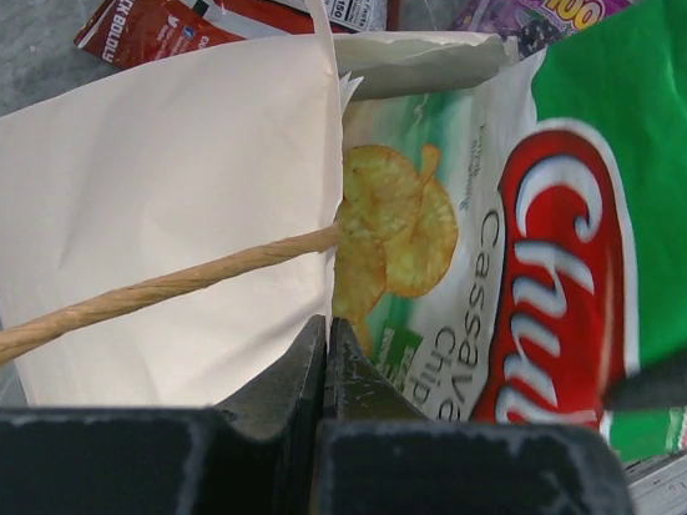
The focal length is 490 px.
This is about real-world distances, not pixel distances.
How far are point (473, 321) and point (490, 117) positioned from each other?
7.1 centimetres

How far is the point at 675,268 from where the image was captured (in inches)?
4.64

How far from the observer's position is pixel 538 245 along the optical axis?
0.146 metres

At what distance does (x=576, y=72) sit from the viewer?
0.463 feet

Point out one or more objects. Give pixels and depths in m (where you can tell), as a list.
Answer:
- cord handle [141,296]
- red packet [160,19]: 0.362 m

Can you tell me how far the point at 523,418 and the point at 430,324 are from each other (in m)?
0.043

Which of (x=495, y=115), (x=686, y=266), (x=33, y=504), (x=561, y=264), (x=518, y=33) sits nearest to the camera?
(x=33, y=504)

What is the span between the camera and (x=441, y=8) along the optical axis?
0.438 meters

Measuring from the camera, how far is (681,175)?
11.7 centimetres

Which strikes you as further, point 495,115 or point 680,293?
point 495,115

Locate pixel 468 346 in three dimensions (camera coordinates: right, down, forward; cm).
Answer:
(4.2, 3.0, 16.3)

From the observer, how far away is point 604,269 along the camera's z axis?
0.439 ft

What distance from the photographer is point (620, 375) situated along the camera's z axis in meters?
0.128

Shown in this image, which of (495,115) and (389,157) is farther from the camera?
(389,157)

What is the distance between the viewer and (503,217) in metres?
0.158

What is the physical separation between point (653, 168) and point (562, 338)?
0.052m

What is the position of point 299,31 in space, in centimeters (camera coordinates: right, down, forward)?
(-3.3, -17.2, 37.5)

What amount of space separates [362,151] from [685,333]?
5.19 inches
